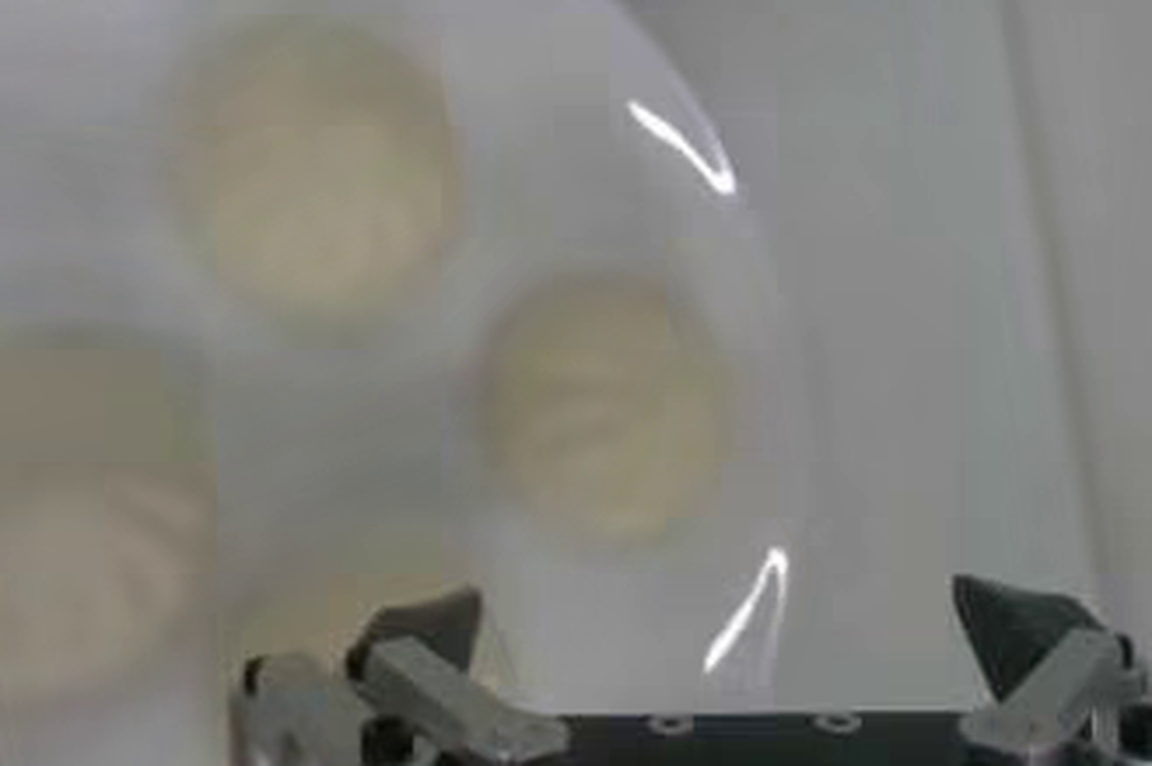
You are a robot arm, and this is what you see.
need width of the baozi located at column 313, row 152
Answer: 3.0 in
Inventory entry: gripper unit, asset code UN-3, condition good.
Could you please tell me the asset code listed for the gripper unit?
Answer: UN-3
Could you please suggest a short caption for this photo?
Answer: Robot gripper above pale round buns
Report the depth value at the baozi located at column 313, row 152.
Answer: 12.9 in
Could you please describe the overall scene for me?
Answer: Several pale, rounded items that look like buns rest on a shiny whitish surface with a curved edge, and the view is quite blurry. Two dark-tipped gripper fingers reach in from the bottom, and a plain grey surface lies to the right.
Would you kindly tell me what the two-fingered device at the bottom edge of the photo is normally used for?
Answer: It is normally used for grasping and holding objects.
